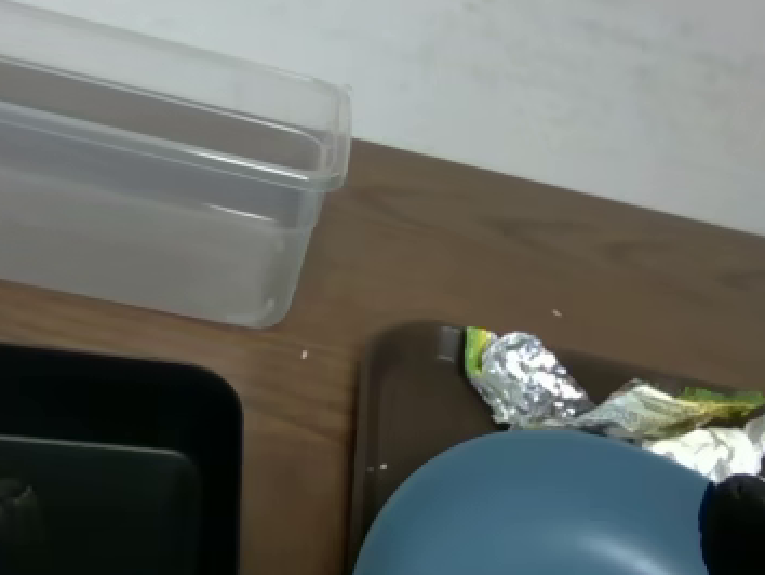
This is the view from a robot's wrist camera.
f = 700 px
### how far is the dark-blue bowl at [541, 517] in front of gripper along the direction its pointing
0.146 m or so.

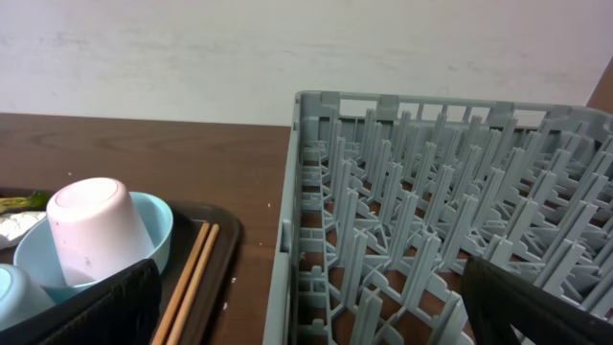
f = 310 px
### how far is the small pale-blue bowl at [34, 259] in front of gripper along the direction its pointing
0.127 m or so.

